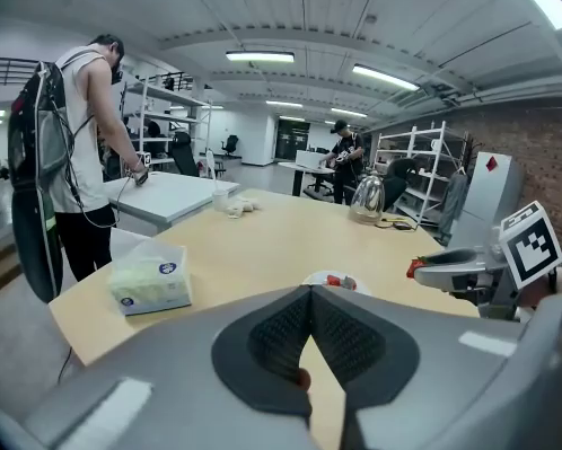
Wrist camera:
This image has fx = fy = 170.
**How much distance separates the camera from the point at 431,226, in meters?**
I'd estimate 2.508 meters.

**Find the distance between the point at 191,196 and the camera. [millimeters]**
I'd estimate 764 millimeters.

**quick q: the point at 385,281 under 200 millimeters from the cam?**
no

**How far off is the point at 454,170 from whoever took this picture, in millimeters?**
I'd estimate 2027 millimeters.

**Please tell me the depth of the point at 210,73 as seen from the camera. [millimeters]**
Around 3200 millimeters.

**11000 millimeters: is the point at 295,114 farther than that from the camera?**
no

